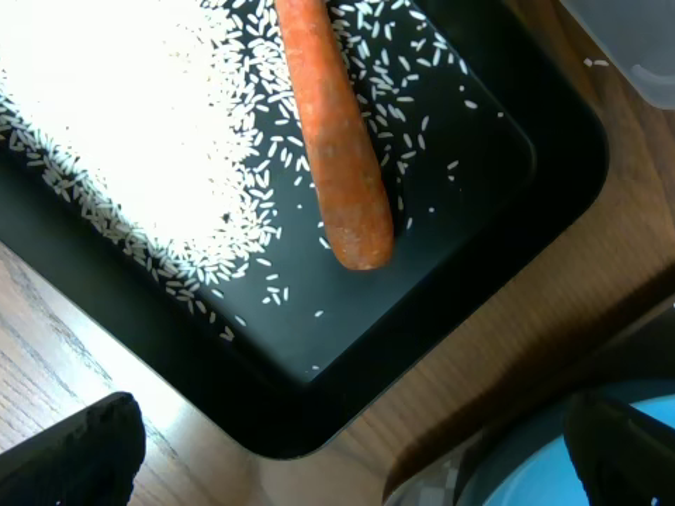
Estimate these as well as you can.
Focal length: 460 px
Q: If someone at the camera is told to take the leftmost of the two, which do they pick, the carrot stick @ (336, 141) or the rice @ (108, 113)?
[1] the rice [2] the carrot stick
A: 1
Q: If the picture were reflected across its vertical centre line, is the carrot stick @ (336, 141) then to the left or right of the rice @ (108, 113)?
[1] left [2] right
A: 1
